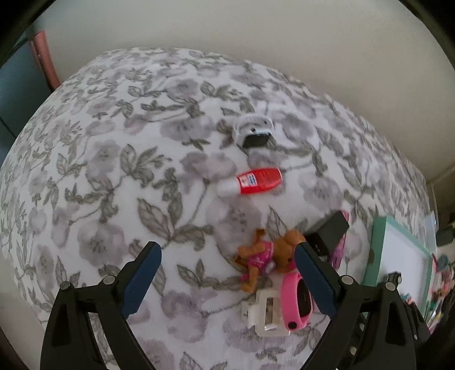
Question: Of the red bottle and the pink watch, which lies nearer to the camera?
Answer: pink watch

Question: Depth reading at the white smartwatch (m)?
Answer: 0.206

Question: Not the length, the width: how wide is the red bottle (m)?
Answer: 0.025

